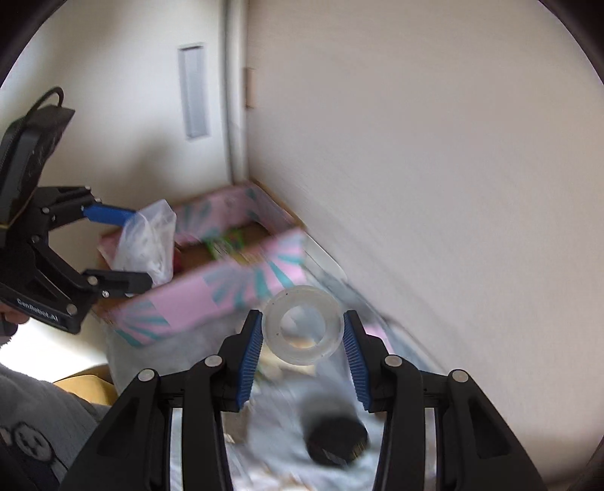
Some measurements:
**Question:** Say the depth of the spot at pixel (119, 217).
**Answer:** Depth: 154 mm.

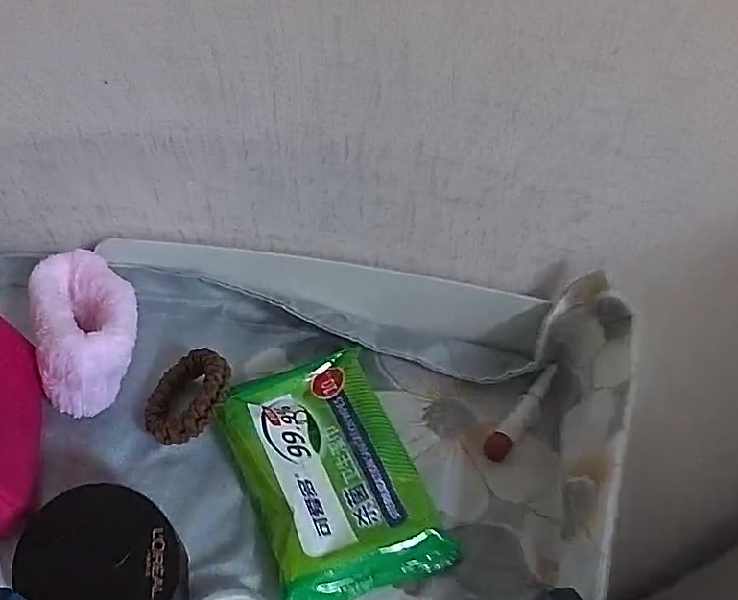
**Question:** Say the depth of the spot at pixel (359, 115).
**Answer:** Depth: 217 mm.

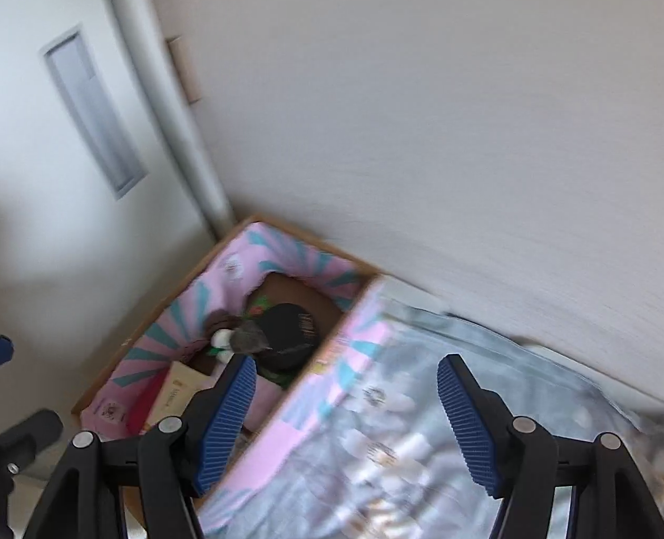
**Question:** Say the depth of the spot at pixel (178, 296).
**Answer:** Depth: 309 mm.

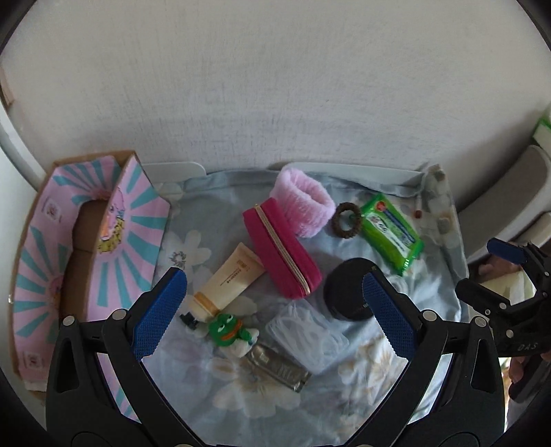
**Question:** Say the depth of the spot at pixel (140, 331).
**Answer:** Depth: 61 mm.

